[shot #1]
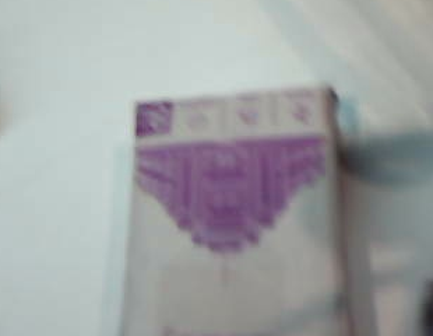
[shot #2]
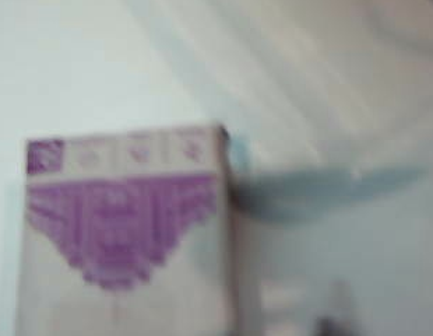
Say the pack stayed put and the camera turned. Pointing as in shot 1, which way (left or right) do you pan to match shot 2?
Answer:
right
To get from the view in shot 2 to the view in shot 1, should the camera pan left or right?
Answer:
left
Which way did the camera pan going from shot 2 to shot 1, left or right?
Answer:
left
